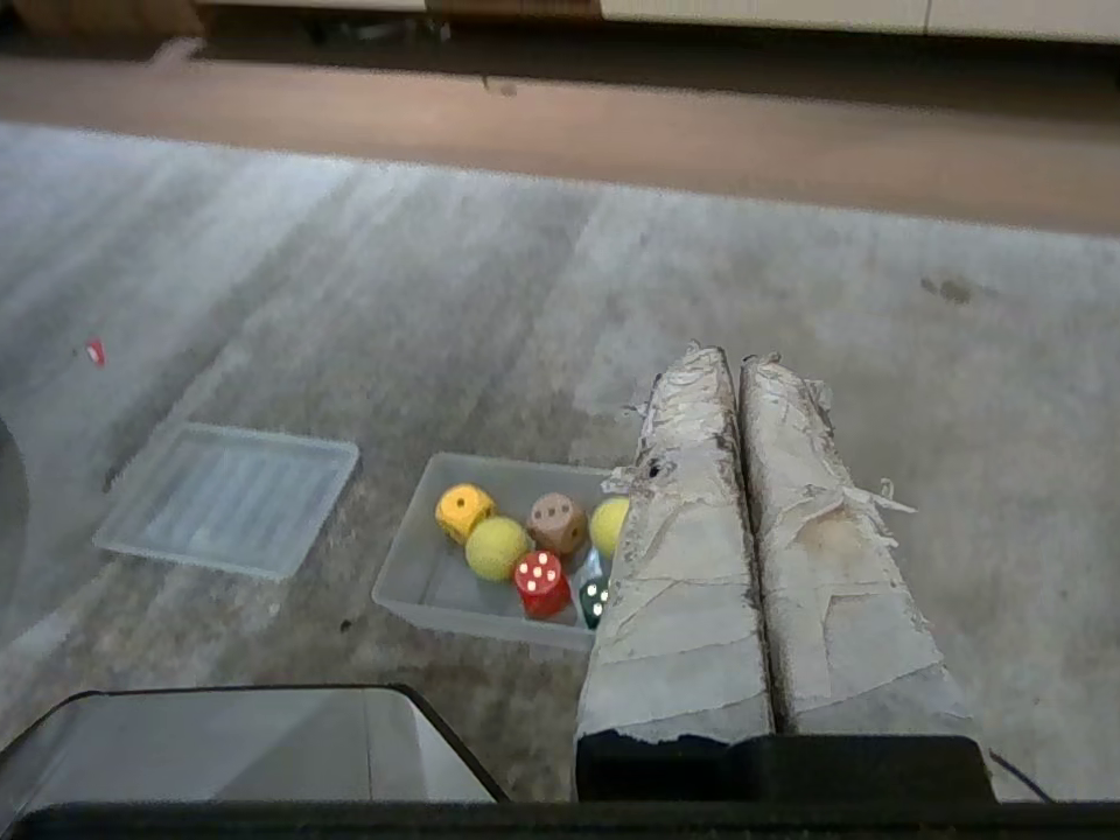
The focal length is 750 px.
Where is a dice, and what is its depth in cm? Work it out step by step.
Pixel: (538, 580)
Opposite edges: (531, 553), (553, 616)
Apparent size = sqrt((553 - 531)**2 + (616 - 553)**2) = 67 px
Physical size ~ 7.0 cm
Depth = focal length * physical size / apparent size = 750 * 7.0 / 67 = 78.4 cm
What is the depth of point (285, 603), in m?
0.82
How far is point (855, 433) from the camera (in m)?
0.90
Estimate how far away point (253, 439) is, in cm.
96.5
